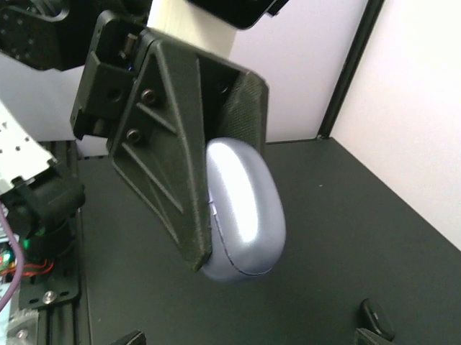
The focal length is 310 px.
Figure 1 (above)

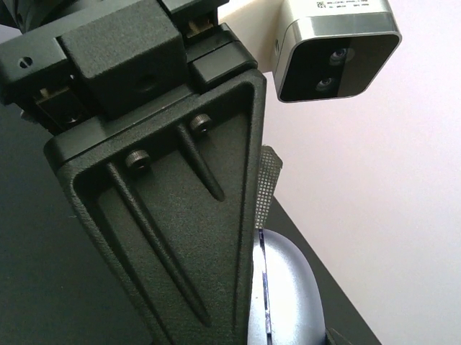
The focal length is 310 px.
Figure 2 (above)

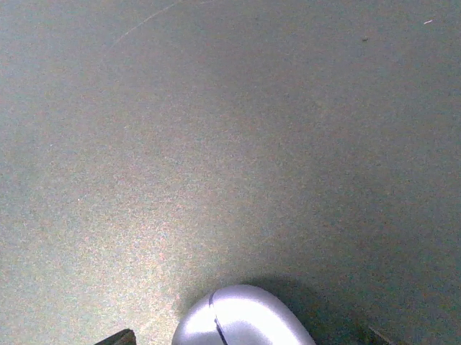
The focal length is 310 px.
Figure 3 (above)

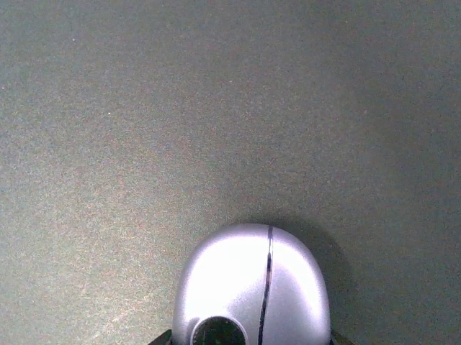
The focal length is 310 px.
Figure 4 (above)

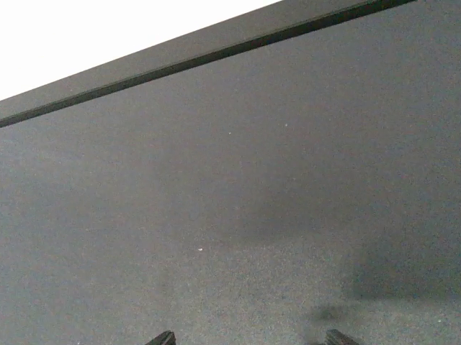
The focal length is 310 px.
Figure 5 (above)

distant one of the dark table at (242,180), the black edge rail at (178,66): black edge rail
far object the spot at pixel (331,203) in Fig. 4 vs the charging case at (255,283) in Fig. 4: spot at pixel (331,203) in Fig. 4
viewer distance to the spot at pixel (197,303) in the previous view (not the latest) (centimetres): 8.6
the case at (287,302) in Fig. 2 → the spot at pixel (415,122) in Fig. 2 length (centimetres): 63.3
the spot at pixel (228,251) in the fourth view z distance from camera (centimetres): 9.1
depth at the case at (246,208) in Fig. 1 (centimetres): 11.9
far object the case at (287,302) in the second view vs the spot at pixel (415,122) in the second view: spot at pixel (415,122) in the second view
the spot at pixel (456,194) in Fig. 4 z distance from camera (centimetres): 11.0
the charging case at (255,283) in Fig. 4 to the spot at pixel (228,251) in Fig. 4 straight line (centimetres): 1.2
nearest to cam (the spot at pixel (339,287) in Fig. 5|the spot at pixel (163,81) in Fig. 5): spot at pixel (339,287) in Fig. 5
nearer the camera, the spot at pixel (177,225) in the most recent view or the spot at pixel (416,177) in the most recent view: spot at pixel (416,177) in the most recent view
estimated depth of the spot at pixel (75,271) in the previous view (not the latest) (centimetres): 11.7
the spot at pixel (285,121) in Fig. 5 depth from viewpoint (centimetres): 15.6
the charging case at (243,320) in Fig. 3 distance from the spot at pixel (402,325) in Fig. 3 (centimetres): 5.6
